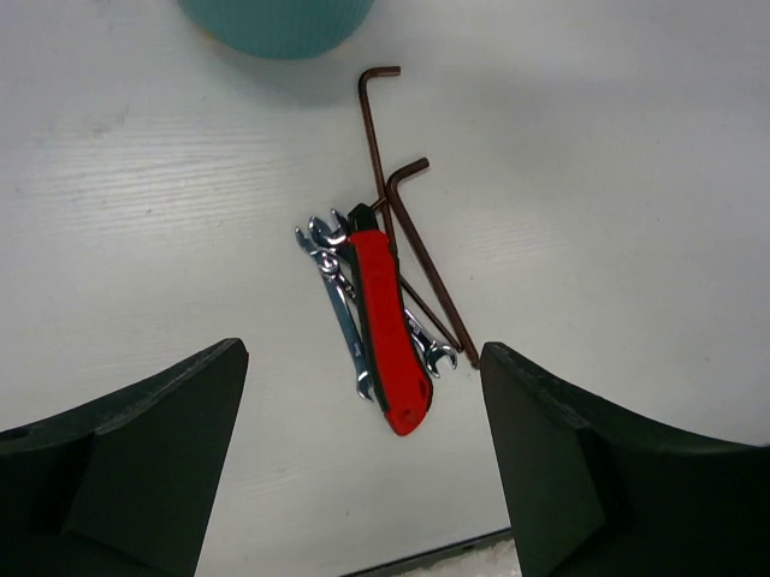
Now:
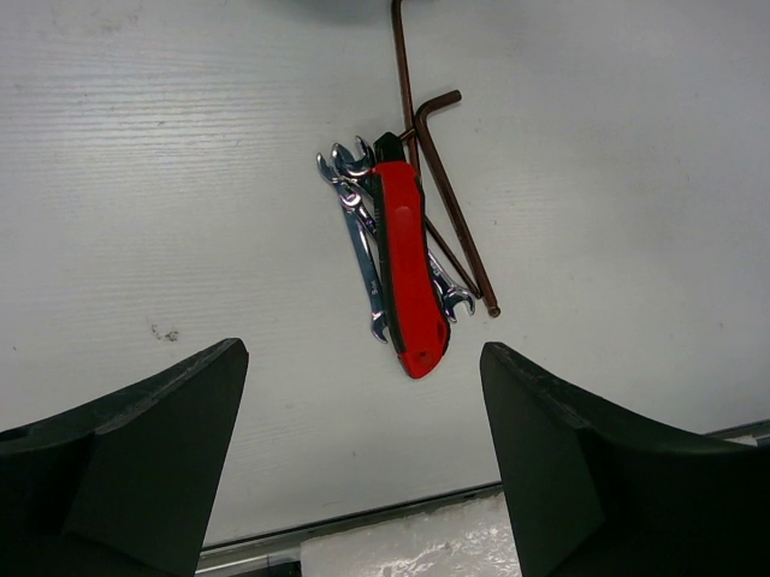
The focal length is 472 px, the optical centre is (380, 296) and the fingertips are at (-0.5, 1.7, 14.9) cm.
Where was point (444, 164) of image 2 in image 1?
[417, 227]
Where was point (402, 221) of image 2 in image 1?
[378, 284]
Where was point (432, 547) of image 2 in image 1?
out of view
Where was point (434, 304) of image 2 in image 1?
[415, 361]
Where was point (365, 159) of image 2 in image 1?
[340, 229]
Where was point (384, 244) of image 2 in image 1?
[363, 307]
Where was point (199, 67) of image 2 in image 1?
[182, 158]
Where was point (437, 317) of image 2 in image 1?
[418, 374]
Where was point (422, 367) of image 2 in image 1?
[407, 424]
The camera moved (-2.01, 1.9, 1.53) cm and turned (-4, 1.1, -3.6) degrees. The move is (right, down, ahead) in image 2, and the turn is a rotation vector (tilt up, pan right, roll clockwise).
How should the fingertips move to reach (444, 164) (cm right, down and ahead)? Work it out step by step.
Match in image 1: (417, 227)
Lens distortion: small
Corrected for the turn = (417, 227) rotated by (4, -1.1, 3.6) degrees = (414, 195)
Disparity in y = 195 - 164 = 31 px
Pixels from centre = 195 - 296 = -101 px
Depth = (focal length * move down - pixels from centre * move ahead) / disparity = (472 * 1.9 - (-101) * 1.53) / 31 = (896.8 - (-154.53)) / 31 = 1051.33 / 31 = 33.9 cm
Right of the camera = (x - centre x) * depth / focal length = (444 - 380) * 33.9 / 472 = 4.6 cm
Down from the camera = (y - centre y) * depth / focal length = (164 - 296) * 33.9 / 472 = -9.5 cm
Offset = (right, down, depth) - fingertips = (4.6, -9.5, 33.9) - (-0.5, 1.7, 14.9) = (5.1, -11.2, 19.0) cm
Between the fingers? no
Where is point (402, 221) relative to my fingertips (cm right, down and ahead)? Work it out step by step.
Match in image 1: (378, 284)
Lens distortion: small
Corrected for the turn = (378, 284) rotated by (4, -1.1, 3.6) degrees = (371, 251)
Disparity in x = 371 - 402 = -31 px
Pixels from centre = 371 - 380 = -9 px
Depth = (focal length * move right - pixels from centre * move ahead) / disparity = (472 * (-2.01) - (-9) * 1.53) / (-31) = (-948.72 - (-13.77)) / (-31) = -934.95 / (-31) = 30.2 cm
Right of the camera = (x - centre x) * depth / focal length = (402 - 380) * 30.2 / 472 = 1.4 cm
Down from the camera = (y - centre y) * depth / focal length = (221 - 296) * 30.2 / 472 = -4.8 cm
Offset = (right, down, depth) - fingertips = (1.4, -4.8, 30.2) - (-0.5, 1.7, 14.9) = (1.9, -6.5, 15.3) cm
Between the fingers? no
